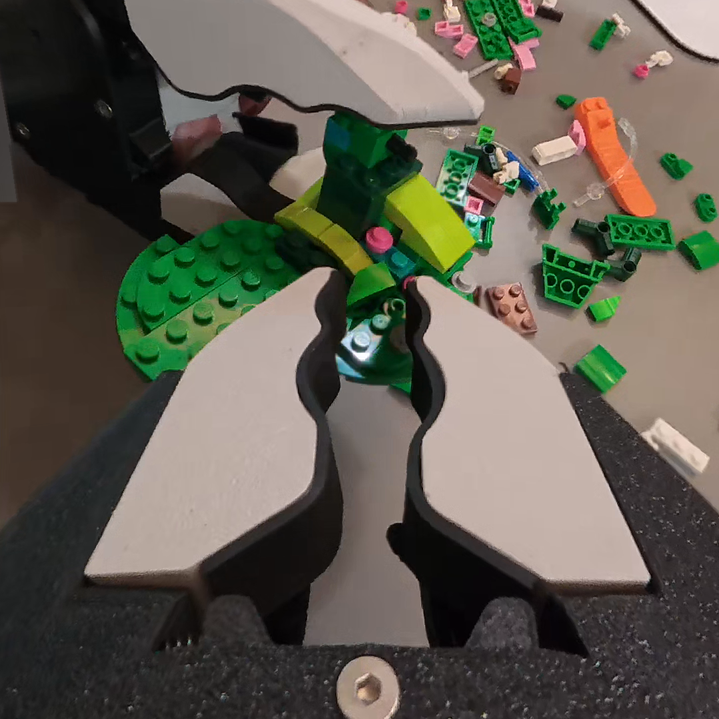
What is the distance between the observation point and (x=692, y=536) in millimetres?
68

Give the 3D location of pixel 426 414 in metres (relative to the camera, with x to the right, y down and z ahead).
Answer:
(0.013, 0.010, 0.103)

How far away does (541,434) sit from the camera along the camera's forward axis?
3.23 inches

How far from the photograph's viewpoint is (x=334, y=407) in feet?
0.70

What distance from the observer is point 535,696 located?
5.1 cm

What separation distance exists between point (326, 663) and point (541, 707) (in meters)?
0.02

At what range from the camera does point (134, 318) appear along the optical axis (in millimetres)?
132

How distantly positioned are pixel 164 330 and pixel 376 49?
82 millimetres

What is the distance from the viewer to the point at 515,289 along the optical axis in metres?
0.23

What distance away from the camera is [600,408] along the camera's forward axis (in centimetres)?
8.7

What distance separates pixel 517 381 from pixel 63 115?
0.523ft

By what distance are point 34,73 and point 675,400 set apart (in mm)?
261

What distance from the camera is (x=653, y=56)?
29.6 centimetres

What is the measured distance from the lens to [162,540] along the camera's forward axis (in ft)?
0.23

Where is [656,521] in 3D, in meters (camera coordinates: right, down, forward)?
(0.038, 0.021, 0.070)

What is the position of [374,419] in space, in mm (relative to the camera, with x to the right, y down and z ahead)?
(6, 23, 213)
